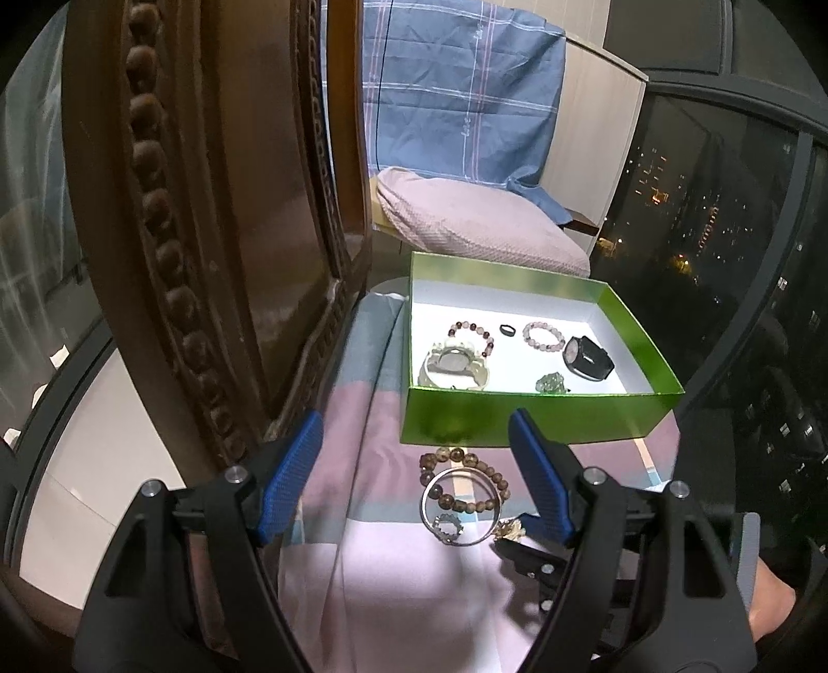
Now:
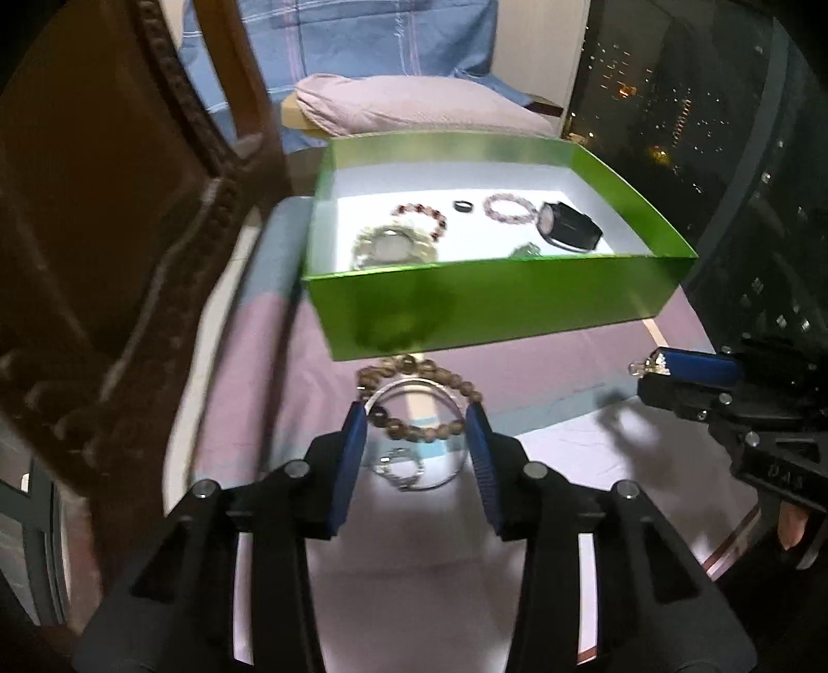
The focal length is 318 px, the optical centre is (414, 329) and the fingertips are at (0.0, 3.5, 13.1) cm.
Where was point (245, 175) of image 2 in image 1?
[351, 275]
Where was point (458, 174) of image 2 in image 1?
[507, 300]
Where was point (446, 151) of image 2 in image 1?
[500, 280]
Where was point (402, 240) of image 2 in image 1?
[463, 358]
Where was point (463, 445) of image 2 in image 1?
[492, 517]
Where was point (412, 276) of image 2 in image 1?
[470, 396]
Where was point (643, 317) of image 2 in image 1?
[635, 437]
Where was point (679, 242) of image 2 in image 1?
[671, 379]
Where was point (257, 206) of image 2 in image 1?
[351, 300]
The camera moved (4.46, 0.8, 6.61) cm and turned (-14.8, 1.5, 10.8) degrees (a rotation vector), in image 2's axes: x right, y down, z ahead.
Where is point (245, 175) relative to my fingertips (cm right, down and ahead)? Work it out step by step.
Match in image 1: (351, 275)
Lens distortion: too large to triangulate
Estimated depth ≈ 18.1 cm
Right of the camera ≈ -11.9 cm
Down from the camera ≈ -10.8 cm
Offset = (right, down, depth) − fingertips = (-11.9, -10.8, 18.1) − (0.0, 3.5, 13.1) = (-11.9, -14.3, 5.0) cm
Would closing now pinch that exact spot? no
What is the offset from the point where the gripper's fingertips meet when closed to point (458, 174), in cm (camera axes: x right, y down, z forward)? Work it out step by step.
Match in image 1: (507, 300)
Lens distortion: small
Corrected for the turn = (507, 300) rotated by (14.8, -1.5, -10.8) degrees = (488, 197)
Shift in x = 488 − 458 = 30 px
Pixels from centre = 488 − 414 = 74 px
Depth = (focal length × move right − pixels from centre × move ahead) / shift = (318 × 4.46 − 74 × 6.61) / 30 = (1418.28 − 489.14) / 30 = 929.14 / 30 = 31.0 cm
Right of the camera ≈ 4.7 cm
Down from the camera ≈ -16.6 cm
Offset = (right, down, depth) − fingertips = (4.7, -16.6, 31.0) − (0.0, 3.5, 13.1) = (4.7, -20.1, 17.9) cm
Would closing now pinch that exact spot? no
